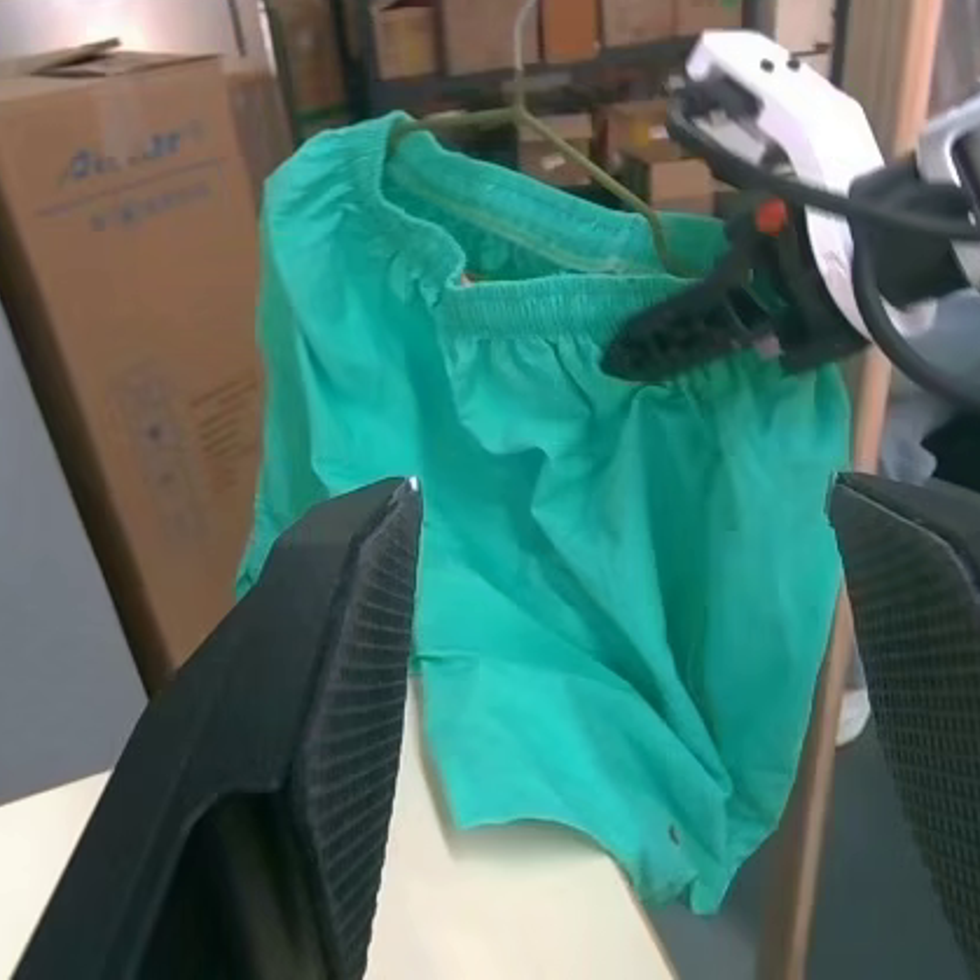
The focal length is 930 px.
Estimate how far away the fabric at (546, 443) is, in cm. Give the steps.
Actual size ≈ 21.6 cm
Endpoints: (428, 742), (635, 218)
Size in the image = √((635 − 428)² + (742 − 218)²) = 563 px
Distance = focal length × actual size ÷ size in the image = 930 × 21.6 ÷ 563 = 35.7 cm
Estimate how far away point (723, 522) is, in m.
0.358
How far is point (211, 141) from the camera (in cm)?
100.6
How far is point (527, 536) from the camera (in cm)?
38.6
